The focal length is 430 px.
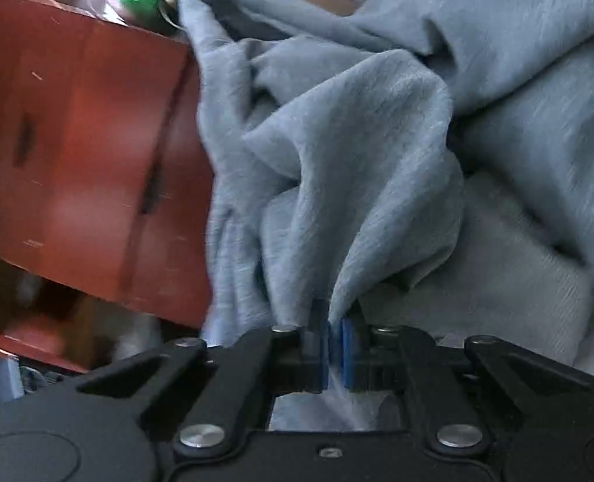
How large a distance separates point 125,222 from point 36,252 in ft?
0.432

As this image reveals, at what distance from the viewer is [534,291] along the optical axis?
15.7 centimetres

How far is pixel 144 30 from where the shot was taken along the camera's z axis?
1.437ft

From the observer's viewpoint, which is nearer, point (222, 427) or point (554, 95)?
point (222, 427)

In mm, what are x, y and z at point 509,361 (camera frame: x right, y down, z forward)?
(44, 26, 81)

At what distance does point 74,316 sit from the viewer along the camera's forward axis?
61.5cm

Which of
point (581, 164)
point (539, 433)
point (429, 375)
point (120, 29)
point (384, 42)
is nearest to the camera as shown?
point (539, 433)

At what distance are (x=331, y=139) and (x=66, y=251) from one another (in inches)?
18.84

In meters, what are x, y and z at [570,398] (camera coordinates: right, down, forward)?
(0.045, 0.027, 0.060)

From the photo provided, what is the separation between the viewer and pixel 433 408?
0.064 m

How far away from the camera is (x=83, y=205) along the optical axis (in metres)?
0.490

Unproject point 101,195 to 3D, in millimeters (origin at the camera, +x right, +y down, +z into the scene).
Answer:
(-237, -52, 492)

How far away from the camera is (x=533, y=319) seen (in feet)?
0.514

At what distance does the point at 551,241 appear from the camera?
0.532 feet

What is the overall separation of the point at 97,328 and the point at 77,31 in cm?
45.4

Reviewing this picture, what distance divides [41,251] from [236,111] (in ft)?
1.444

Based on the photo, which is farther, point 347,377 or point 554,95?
point 554,95

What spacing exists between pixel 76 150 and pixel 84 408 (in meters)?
0.481

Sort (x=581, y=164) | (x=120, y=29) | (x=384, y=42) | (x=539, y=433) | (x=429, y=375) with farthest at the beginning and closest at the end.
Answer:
(x=120, y=29)
(x=384, y=42)
(x=581, y=164)
(x=429, y=375)
(x=539, y=433)

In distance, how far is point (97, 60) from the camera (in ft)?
1.430

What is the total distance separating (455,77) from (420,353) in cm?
13.1

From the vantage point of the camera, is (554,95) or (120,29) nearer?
(554,95)

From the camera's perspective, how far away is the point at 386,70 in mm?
138
